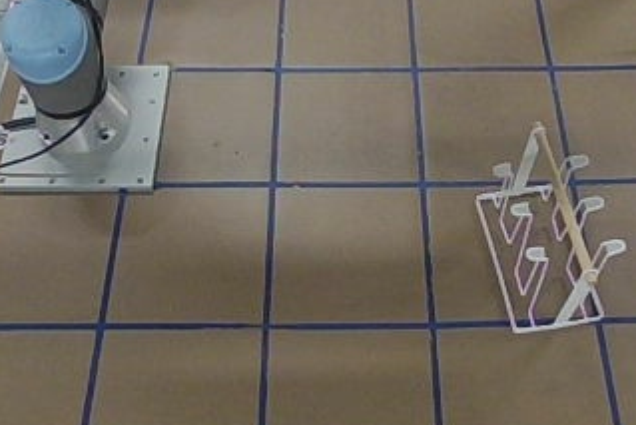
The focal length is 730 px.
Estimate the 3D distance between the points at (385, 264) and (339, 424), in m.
0.250
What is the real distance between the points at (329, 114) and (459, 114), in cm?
22.1
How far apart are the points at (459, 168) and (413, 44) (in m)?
0.272
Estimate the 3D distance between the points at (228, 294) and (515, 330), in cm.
42.4
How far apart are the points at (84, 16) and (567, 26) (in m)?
0.840
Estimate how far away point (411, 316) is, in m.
1.068
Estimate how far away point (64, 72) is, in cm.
104.2
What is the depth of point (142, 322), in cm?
106.7
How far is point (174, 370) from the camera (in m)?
1.034
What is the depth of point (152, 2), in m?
1.385
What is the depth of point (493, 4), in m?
1.372
